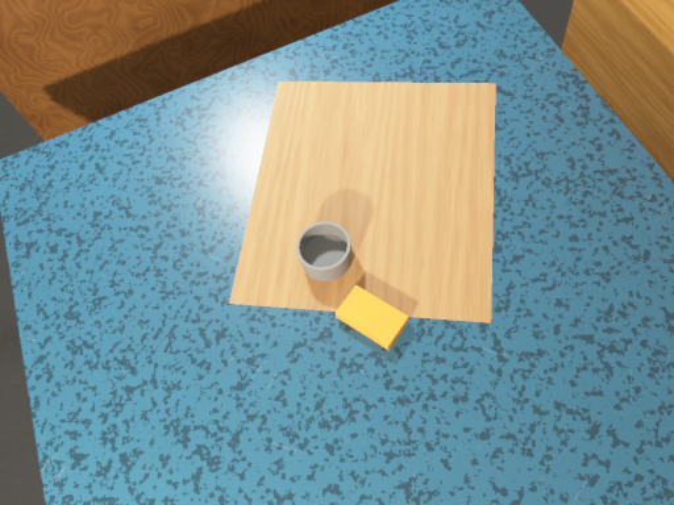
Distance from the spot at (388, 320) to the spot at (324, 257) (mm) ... 96
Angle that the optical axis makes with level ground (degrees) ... 62
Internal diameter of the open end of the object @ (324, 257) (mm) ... 48
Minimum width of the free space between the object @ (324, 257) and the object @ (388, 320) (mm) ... 21
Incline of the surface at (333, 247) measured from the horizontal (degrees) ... 0
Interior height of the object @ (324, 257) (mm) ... 20
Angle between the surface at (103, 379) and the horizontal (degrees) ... 0
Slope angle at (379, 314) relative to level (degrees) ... 0
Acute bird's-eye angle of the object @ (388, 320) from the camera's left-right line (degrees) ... 36
